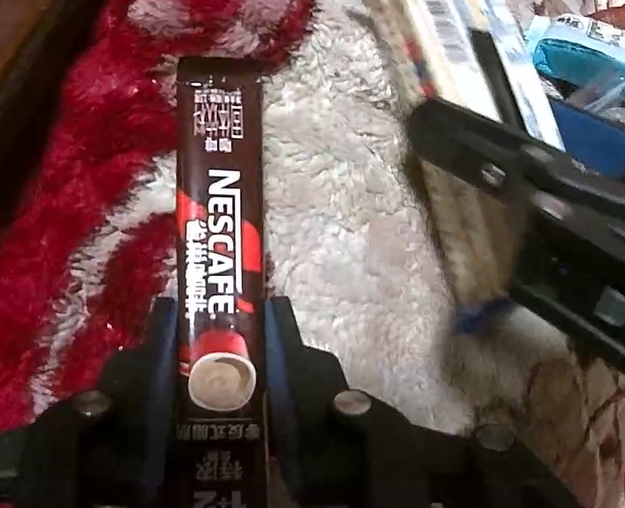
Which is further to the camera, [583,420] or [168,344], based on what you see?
[583,420]

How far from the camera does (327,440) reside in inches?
3.10

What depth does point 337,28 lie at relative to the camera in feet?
0.50

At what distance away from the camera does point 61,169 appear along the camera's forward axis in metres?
0.12

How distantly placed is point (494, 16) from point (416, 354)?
0.12m

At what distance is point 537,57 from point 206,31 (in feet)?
0.53

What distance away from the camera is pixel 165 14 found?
0.14 meters

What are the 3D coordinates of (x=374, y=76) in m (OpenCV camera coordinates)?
(0.023, -0.060, 0.154)

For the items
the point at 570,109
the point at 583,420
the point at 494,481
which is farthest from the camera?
the point at 583,420

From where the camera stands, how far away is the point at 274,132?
0.14 m

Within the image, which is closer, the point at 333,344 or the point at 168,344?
the point at 168,344

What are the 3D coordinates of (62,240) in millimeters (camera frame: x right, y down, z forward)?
(-67, -2, 115)

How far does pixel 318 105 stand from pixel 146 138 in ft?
0.18

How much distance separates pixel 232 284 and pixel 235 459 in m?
0.04

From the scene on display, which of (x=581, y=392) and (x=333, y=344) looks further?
(x=581, y=392)

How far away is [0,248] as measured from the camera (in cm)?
11.0

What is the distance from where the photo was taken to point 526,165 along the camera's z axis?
0.10m

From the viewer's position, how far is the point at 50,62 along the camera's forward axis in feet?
0.38

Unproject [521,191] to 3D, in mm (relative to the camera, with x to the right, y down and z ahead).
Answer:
(49, -13, 102)

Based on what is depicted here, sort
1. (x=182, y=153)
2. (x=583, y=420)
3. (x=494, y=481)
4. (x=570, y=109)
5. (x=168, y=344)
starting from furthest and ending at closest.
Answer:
1. (x=583, y=420)
2. (x=570, y=109)
3. (x=182, y=153)
4. (x=168, y=344)
5. (x=494, y=481)

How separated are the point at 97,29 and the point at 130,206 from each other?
6.4cm

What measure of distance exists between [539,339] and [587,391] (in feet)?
0.17

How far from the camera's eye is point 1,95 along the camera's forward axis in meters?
0.10
